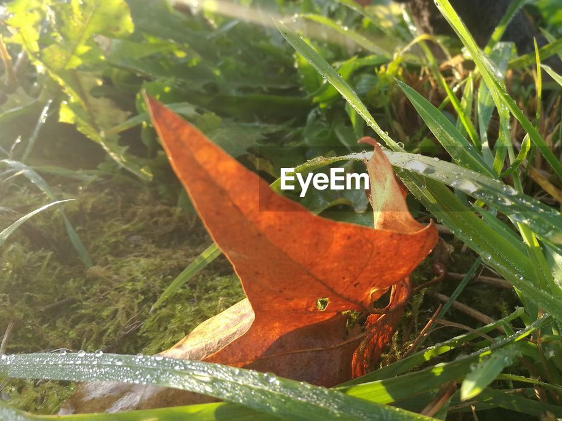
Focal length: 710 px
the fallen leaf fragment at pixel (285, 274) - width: 3 inches
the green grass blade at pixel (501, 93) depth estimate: 8 inches
